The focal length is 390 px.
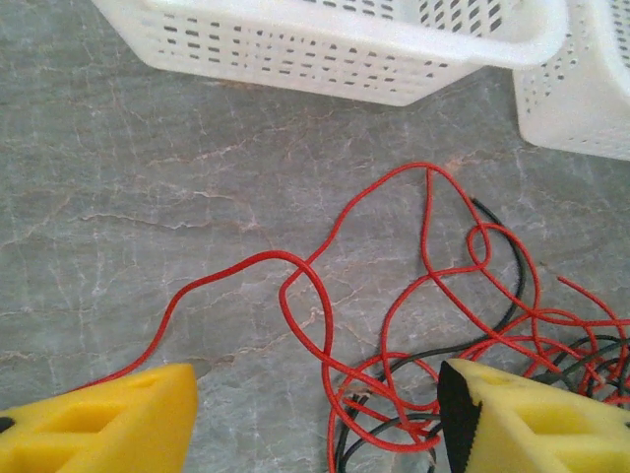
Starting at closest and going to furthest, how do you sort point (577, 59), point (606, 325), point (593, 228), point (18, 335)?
point (18, 335) < point (577, 59) < point (606, 325) < point (593, 228)

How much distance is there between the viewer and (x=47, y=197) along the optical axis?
21.9 cm

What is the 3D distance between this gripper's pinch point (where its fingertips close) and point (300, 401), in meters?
0.144

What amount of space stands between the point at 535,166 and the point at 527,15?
0.134 meters

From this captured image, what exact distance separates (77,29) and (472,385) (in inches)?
11.75

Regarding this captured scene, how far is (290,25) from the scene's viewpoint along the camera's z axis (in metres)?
0.160

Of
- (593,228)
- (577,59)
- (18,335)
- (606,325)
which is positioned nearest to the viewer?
(18,335)

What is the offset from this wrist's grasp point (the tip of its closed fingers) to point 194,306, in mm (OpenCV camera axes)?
(-68, 5, 129)

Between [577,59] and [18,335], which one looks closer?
[18,335]

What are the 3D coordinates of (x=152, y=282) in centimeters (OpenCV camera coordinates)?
(-9.0, 2.6, 22.1)

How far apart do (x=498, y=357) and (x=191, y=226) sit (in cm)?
21.9

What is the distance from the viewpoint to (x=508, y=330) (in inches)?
10.49

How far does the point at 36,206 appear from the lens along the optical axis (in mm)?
216

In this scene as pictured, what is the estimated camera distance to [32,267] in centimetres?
20.8

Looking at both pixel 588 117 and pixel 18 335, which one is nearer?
pixel 18 335

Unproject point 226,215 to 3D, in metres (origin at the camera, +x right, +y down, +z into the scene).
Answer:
(-0.052, -0.014, 0.240)

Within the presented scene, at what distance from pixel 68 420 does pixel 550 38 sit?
0.246m

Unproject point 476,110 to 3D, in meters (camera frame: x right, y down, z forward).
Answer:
(0.133, -0.101, 0.308)

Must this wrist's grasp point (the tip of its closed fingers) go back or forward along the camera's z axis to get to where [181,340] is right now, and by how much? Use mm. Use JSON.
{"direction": "forward", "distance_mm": 123}

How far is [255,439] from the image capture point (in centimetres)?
21.4

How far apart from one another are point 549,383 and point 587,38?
21.1 cm

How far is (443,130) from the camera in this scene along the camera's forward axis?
0.970 feet

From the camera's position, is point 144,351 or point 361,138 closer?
point 144,351

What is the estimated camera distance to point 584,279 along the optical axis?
292 mm

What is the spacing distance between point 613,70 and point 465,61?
0.285 ft

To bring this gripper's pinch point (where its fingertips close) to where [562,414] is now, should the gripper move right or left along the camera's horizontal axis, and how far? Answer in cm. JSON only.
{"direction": "right", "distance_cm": 4.4}

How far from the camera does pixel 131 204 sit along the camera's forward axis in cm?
22.9
